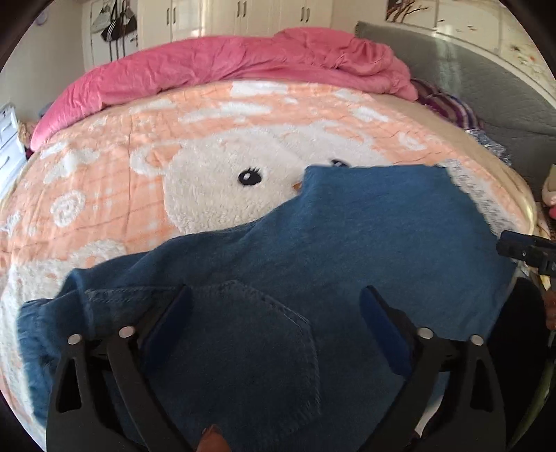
whether the crumpled pink duvet seen at x=222, y=66 is farther from the viewer than the stitched back pocket seen at x=250, y=334
Yep

So how far away from us is the point at x=241, y=301 in this picture, in millimeters?
Looks like 111 millimeters.

In this picture, how far from the camera is the point at x=94, y=198, in millimeters?
Somewhere near 176 millimeters.

